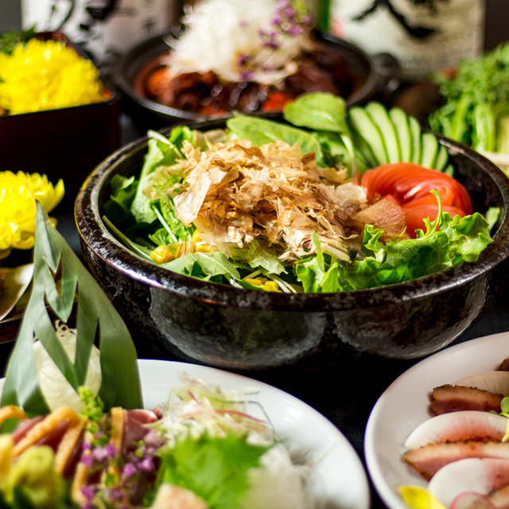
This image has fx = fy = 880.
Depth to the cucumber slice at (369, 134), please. The distance from the camera to the cucumber slice at (369, 134) comes out to 48.0 cm.
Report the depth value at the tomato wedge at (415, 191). The tomato wedge at (415, 191) sits 43.1 cm from the camera.
